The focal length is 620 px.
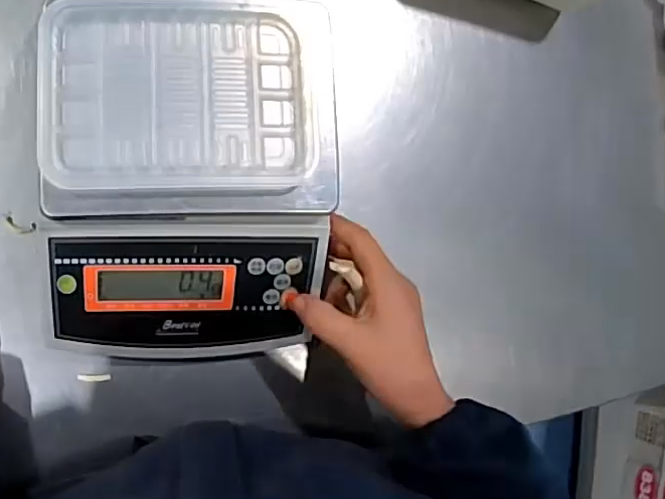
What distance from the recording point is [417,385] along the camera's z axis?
1.287ft

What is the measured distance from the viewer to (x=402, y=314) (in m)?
0.404

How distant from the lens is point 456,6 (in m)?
0.539

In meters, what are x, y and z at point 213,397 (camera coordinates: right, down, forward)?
(-0.091, 0.114, 0.464)

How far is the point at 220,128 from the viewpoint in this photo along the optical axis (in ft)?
1.187

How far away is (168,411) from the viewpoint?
0.453 metres

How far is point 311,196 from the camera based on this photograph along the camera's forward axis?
388mm

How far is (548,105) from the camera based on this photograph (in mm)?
576

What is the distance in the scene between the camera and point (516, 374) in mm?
556

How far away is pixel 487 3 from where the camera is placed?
548 mm
